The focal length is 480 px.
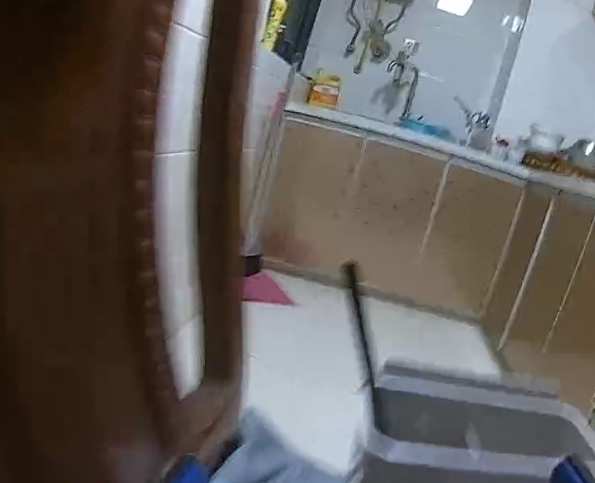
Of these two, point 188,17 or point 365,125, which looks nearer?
point 188,17

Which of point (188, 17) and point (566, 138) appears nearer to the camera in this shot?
point (188, 17)

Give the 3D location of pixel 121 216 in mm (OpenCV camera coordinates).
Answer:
(-77, -13, 201)

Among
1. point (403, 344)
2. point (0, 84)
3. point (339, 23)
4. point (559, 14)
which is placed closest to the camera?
point (0, 84)

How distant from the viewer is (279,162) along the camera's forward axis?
2.220 metres

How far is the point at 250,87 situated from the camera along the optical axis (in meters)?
0.323

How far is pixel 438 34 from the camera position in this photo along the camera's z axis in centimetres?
241.0

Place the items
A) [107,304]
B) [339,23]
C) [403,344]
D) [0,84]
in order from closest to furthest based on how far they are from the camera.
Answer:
[0,84]
[107,304]
[403,344]
[339,23]

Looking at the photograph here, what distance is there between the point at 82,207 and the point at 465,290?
2.176 metres

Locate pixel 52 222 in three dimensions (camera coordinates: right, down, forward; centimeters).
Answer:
(-8.7, -1.0, 15.5)

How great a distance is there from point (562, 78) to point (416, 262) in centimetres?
119.7

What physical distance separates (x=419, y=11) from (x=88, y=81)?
2655 mm

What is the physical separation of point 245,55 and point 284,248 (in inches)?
78.88

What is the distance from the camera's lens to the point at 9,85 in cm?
12.5

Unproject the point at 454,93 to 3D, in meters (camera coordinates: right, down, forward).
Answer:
(0.803, -0.823, 2.430)

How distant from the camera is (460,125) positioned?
7.841 ft

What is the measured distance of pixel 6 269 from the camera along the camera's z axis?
132 mm

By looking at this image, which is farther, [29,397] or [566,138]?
[566,138]

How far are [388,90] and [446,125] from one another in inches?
14.38

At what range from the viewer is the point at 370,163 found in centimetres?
213.4

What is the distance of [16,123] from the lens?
0.431ft

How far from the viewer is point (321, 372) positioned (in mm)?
1452

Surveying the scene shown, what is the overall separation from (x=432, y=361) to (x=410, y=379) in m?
1.531
